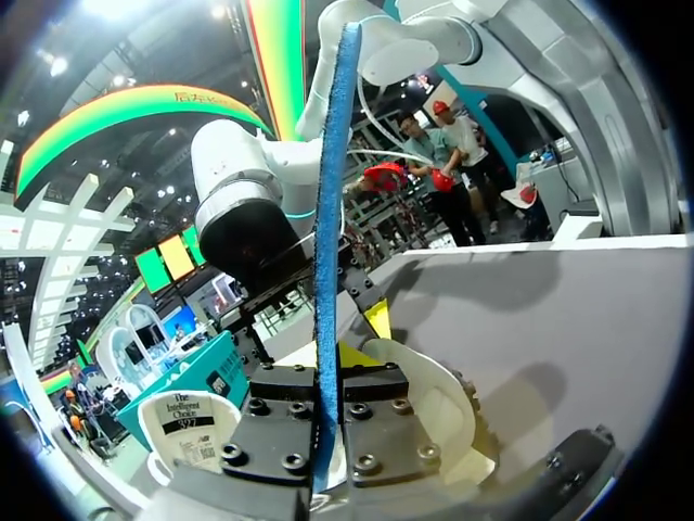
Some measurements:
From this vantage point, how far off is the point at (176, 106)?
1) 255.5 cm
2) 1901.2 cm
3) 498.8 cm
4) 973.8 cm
1
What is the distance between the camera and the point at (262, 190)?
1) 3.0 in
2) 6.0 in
2
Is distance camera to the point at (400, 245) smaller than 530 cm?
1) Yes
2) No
1
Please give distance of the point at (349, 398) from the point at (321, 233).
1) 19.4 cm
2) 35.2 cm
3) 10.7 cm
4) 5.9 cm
4
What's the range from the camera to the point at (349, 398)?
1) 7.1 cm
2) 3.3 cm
1
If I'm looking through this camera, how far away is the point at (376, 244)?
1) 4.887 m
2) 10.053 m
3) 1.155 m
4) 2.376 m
4
